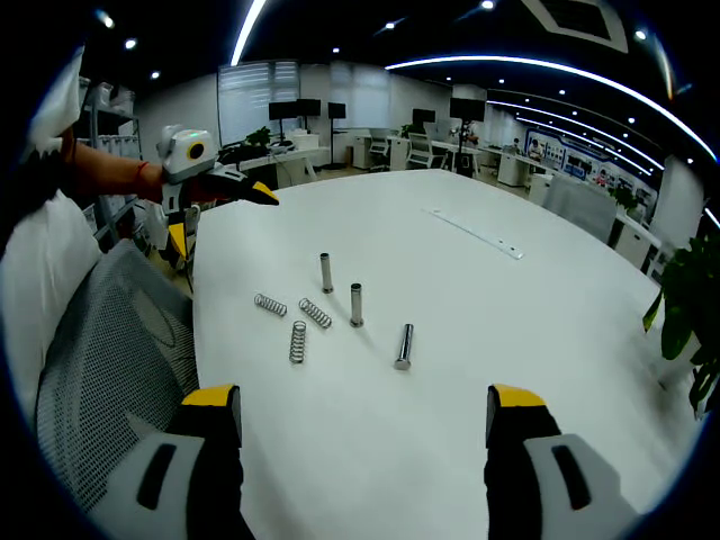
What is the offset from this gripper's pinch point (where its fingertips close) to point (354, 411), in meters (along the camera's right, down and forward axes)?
(-0.013, 0.062, 0.071)

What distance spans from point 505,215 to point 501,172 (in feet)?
16.62

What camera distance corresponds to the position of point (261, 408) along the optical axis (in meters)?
0.19

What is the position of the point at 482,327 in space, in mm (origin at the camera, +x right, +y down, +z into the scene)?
(153, 65, 279)

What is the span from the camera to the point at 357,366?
23.8 centimetres

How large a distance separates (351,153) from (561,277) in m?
5.18

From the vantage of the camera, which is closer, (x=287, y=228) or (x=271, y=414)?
(x=271, y=414)

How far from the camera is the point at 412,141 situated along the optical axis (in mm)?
3332

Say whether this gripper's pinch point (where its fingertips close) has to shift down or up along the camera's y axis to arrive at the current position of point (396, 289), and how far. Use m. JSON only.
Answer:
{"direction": "up", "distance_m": 0.046}

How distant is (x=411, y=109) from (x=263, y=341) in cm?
633.2

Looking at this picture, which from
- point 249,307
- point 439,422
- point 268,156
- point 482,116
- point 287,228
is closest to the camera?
point 439,422

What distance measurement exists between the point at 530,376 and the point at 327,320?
0.26 m

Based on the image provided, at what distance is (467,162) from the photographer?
3.67 metres

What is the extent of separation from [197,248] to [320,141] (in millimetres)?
4763

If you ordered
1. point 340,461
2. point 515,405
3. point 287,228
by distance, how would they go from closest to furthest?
point 515,405, point 340,461, point 287,228

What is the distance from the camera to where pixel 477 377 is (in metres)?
0.22

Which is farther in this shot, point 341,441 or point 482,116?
point 482,116

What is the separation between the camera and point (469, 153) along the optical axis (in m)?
3.38

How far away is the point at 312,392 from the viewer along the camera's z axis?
8.33 inches

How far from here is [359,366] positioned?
0.782ft

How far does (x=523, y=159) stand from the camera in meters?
3.75

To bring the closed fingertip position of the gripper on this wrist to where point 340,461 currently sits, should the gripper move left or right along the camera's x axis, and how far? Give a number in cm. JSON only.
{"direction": "left", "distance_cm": 2.5}

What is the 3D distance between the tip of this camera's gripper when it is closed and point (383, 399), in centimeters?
9.9

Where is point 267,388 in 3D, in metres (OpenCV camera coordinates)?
(-0.100, 0.113, 0.210)

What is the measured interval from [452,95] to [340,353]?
23.396 ft

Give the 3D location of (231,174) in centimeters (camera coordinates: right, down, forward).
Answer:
(-19.7, -15.3, 28.6)

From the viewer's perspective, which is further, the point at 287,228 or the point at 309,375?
the point at 287,228
